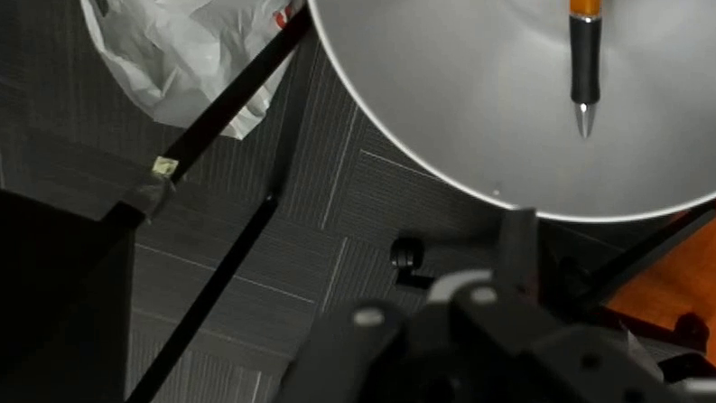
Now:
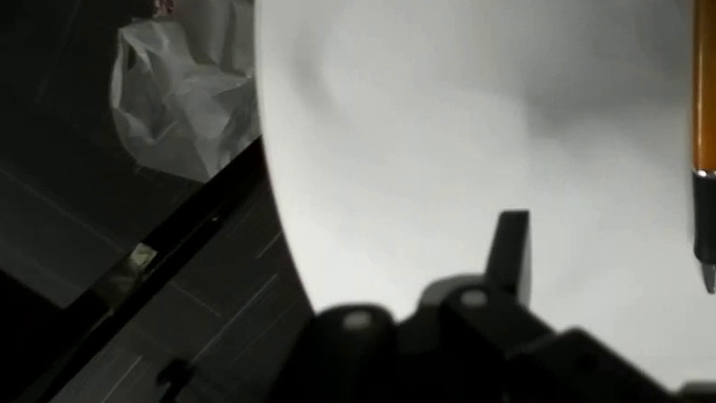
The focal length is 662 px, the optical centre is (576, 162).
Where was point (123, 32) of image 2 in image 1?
out of view
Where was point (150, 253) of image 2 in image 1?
[171, 162]
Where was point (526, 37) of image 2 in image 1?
out of view
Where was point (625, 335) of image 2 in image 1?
out of view
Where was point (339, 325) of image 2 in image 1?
on the gripper
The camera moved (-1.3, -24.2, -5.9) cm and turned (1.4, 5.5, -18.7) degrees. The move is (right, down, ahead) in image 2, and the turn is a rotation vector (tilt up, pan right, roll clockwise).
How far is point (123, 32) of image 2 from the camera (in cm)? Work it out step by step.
Match in image 1: out of view, so can't triangulate
Depth by eye ≈ 73.5 cm
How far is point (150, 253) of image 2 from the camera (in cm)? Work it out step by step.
Match in image 1: (171, 162)
Lens distortion: small
Without the rotation = (171, 162) rotated by (-1.4, -5.5, 18.7) degrees = (101, 30)
Shift in y = 30 - 253 = -223 px
Pixels from centre = 30 - 162 = -132 px
Depth = (focal length × move down - pixels from centre × move ahead) / shift = (662 × (-24.2) - (-132) × (-5.9)) / (-223) = (-16020.4 - 778.8) / (-223) = -16799.2 / (-223) = 75.3 cm
